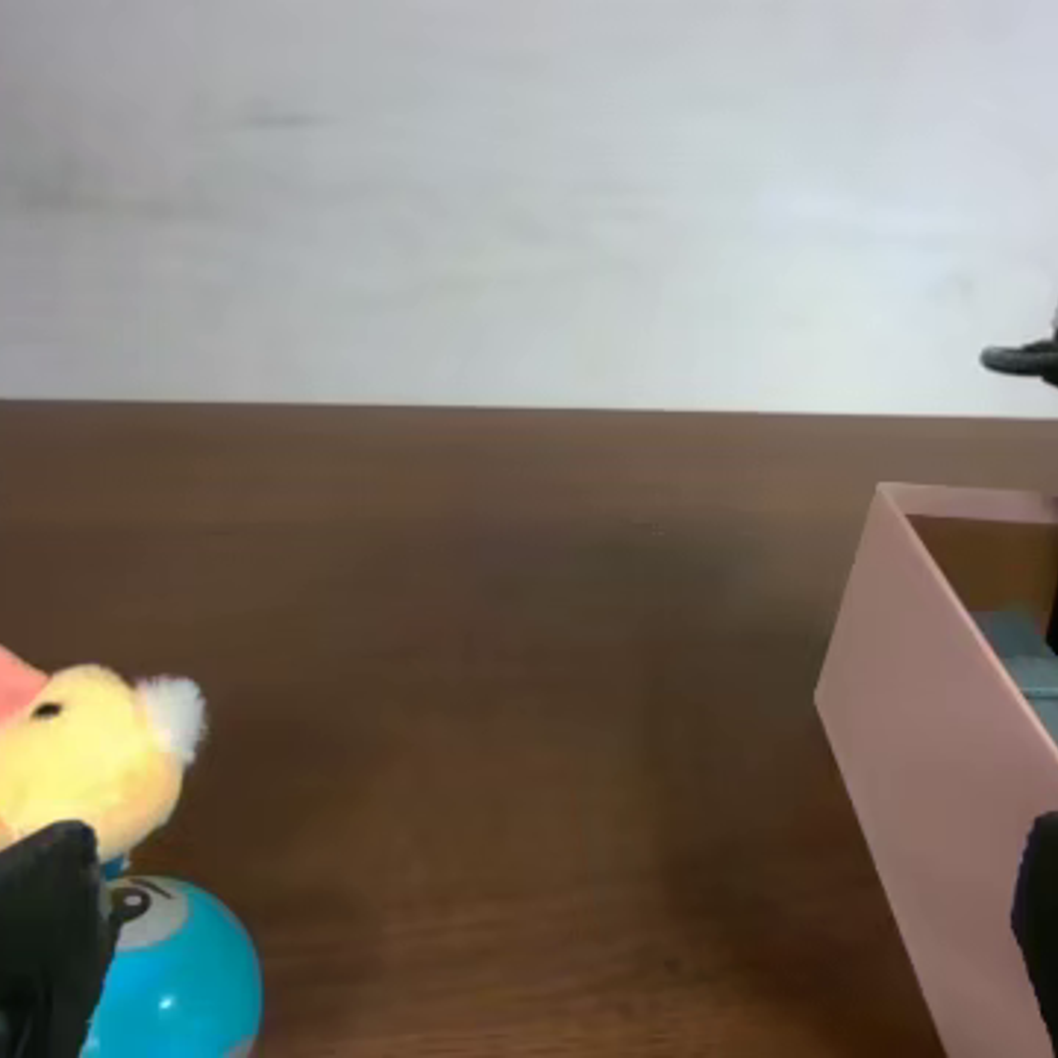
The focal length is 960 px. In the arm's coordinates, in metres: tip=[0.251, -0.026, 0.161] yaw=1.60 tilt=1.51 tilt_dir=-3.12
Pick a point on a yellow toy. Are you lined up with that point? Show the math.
Yellow toy: at (77, 736)
Going straight down, the gripper lands: below the picture
Offset right in the picture ≈ -0.114 m
Offset up in the picture ≈ 0.115 m
Picture right, in the arm's axes = (cos(yaw), sin(yaw)) = (cos(1.60), sin(1.60)) = (-0.029, 1.000)
Picture up, in the arm's axes = (-sin(yaw), cos(yaw)) = (-1.000, -0.029)
Move = offset right × picture right + offset up × picture up = -0.114 × (-0.029, 1.000) + 0.115 × (-1.000, -0.029) = (-0.112, -0.117) m
New position = tip + move = (0.251, -0.026) + (-0.112, -0.117) = (0.139, -0.143) m
Distance to move = √((-0.112)² + (-0.117)²) = 0.162 m
Lined up (within 0.02 m)? 0.162 ≥ 0.02, so no
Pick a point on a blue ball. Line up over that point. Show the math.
Blue ball: at (180, 997)
Going straight down, the gripper lands: below the picture
Offset right in the picture ≈ -0.073 m
Offset up in the picture ≈ 0.064 m
Picture right, in the arm's axes = (cos(yaw), sin(yaw)) = (cos(1.60), sin(1.60)) = (-0.029, 1.000)
Picture up, in the arm's axes = (-sin(yaw), cos(yaw)) = (-1.000, -0.029)
Move = offset right × picture right + offset up × picture up = -0.073 × (-0.029, 1.000) + 0.064 × (-1.000, -0.029) = (-0.062, -0.075) m
New position = tip + move = (0.251, -0.026) + (-0.062, -0.075) = (0.189, -0.101) m
Distance to move = √((-0.062)² + (-0.075)²) = 0.097 m
Lined up before moving (within 0.02 m)? 0.097 ≥ 0.02, so no
